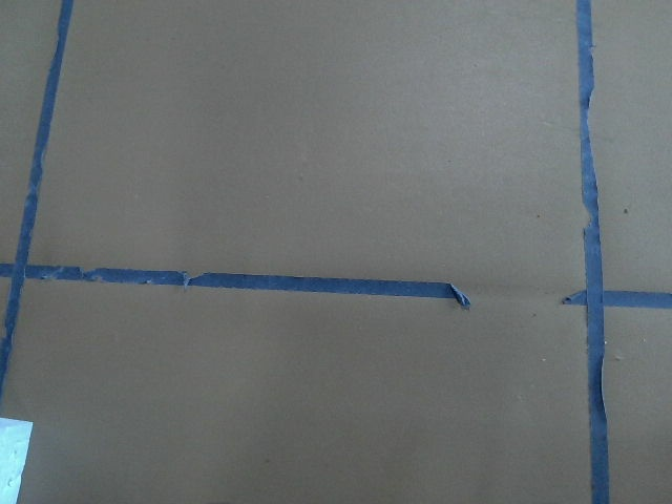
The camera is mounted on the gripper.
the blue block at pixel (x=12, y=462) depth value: 0.31 m
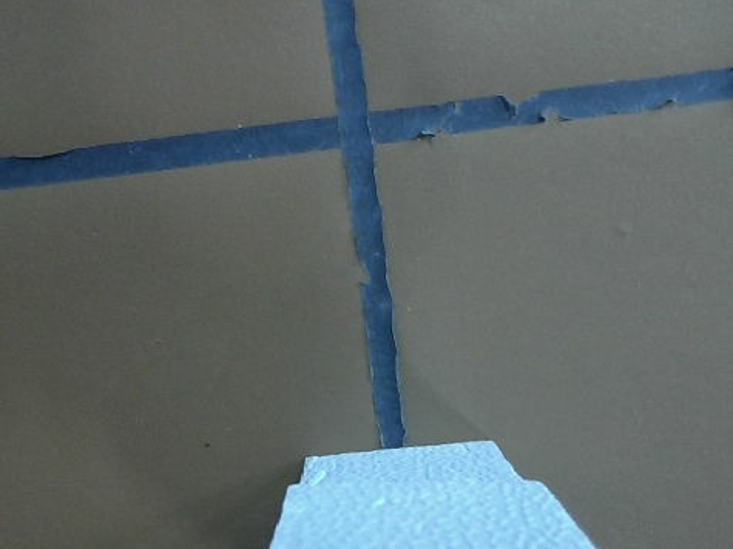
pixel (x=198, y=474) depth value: 0.23 m
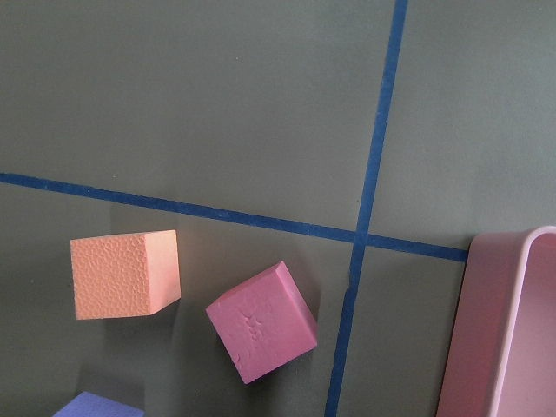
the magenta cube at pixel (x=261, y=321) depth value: 0.29 m
